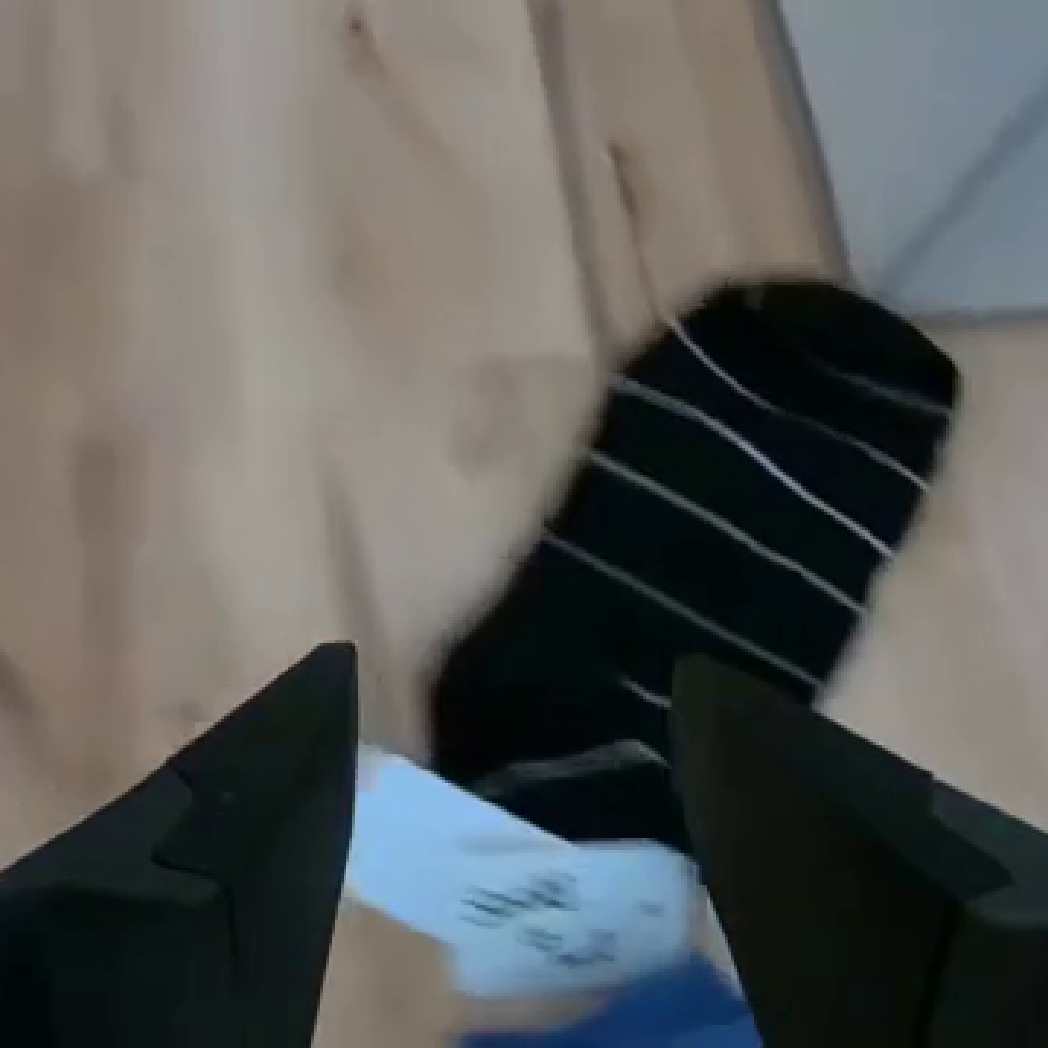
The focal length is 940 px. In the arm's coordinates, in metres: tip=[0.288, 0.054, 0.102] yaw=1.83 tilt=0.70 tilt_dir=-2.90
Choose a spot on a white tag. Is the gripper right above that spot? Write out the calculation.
White tag: pixel (513, 871)
Spot straight below the gripper: (470, 770)
Offset right in the picture ≈ 0.008 m
Offset up in the picture ≈ -0.021 m
Picture right, in the arm's axes = (cos(yaw), sin(yaw)) = (cos(1.83), sin(1.83)) = (-0.256, 0.967)
Picture up, in the arm's axes = (-sin(yaw), cos(yaw)) = (-0.967, -0.256)
Move = offset right × picture right + offset up × picture up = 0.008 × (-0.256, 0.967) + (-0.021) × (-0.967, -0.256) = (0.018, 0.013) m
Goal = tip + move = (0.288, 0.054) + (0.018, 0.013) = (0.306, 0.067) m
Distance to move = √(0.018² + 0.013²) = 0.022 m
Lined up (within 0.02 m)? 0.022 ≥ 0.02, so no
